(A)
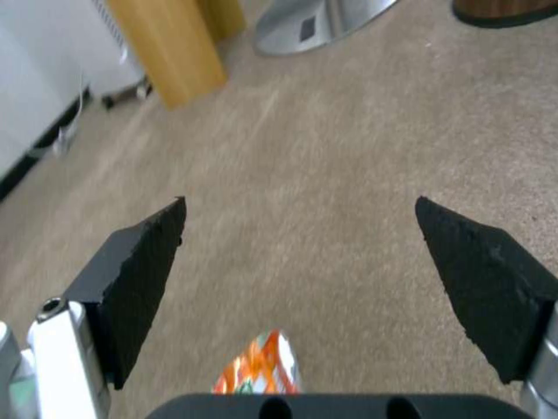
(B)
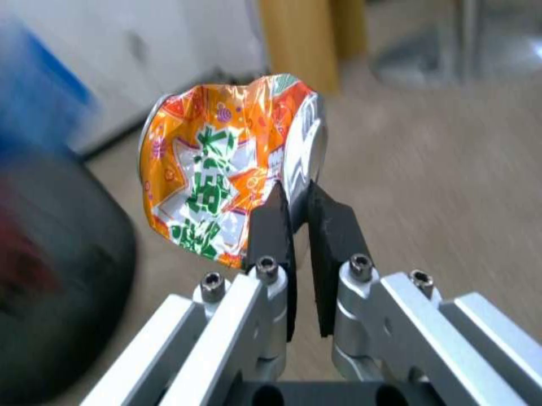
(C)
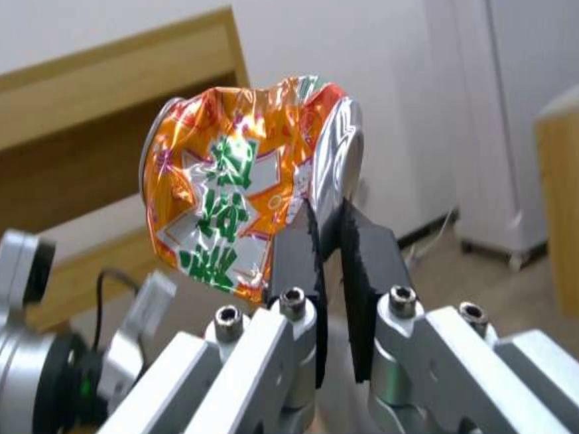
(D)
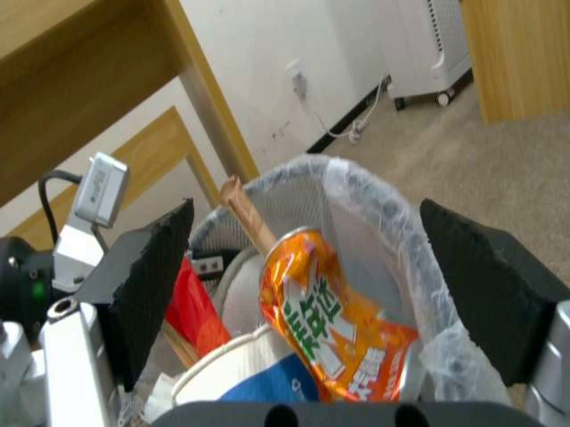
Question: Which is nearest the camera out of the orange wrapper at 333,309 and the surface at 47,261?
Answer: It looks like the orange wrapper at 333,309 is nearer.

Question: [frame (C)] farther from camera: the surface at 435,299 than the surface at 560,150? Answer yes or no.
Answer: Yes.

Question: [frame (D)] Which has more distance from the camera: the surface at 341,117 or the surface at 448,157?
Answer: It would be the surface at 341,117.

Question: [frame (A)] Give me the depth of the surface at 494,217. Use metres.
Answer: Close to 0.321 m.

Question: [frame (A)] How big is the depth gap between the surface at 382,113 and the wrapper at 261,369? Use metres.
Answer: Around 0.178 m, I think.

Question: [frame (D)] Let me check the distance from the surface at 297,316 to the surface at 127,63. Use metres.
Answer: I get 0.937 m.

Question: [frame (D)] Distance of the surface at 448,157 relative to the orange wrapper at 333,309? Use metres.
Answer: The distance is about 0.880 m.

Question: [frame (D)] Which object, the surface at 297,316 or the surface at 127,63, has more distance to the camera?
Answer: The surface at 127,63, by depth.

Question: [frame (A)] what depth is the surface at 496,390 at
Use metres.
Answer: 0.240 m, roughly.

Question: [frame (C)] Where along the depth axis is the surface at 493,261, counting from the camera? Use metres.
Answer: It's roughly 1.206 m from the lens.

